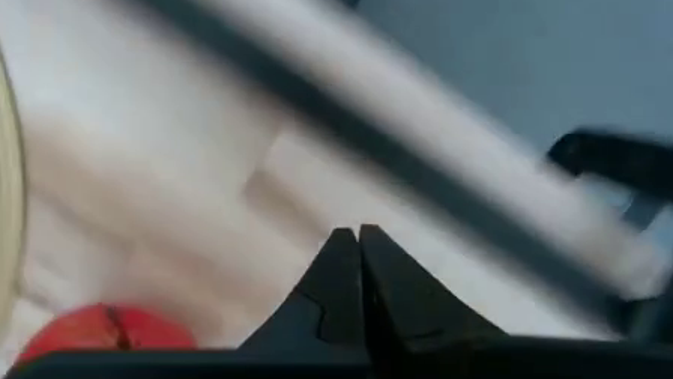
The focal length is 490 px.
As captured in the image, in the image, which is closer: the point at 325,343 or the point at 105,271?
the point at 325,343

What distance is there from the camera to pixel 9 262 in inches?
8.59

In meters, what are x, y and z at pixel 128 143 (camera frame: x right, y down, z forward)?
(-0.093, -0.020, 0.210)

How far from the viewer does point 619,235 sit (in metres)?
0.245

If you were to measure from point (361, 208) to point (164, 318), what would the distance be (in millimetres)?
108

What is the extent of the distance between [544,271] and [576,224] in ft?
0.096

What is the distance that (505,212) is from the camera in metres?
0.233

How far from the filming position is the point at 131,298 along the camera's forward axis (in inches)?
8.98

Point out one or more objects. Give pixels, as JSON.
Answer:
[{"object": "red apple", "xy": [107, 334]}]

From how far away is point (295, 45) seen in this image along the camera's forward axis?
199 mm

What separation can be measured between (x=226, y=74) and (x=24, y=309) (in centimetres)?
14.9

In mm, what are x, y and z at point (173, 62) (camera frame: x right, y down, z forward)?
(-70, -55, 203)

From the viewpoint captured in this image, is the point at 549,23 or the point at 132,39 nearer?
the point at 132,39

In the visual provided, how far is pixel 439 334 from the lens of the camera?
64 mm

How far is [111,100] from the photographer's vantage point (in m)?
0.205

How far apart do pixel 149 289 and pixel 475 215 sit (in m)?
0.156

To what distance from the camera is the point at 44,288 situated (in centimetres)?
22.3

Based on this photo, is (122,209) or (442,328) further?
(122,209)
